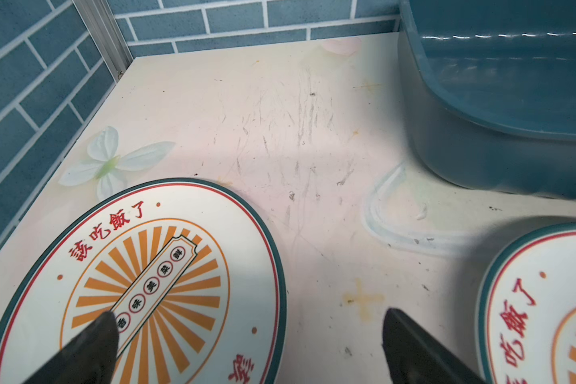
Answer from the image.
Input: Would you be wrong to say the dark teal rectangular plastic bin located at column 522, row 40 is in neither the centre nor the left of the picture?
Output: No
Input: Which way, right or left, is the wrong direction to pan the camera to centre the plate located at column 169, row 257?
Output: Right
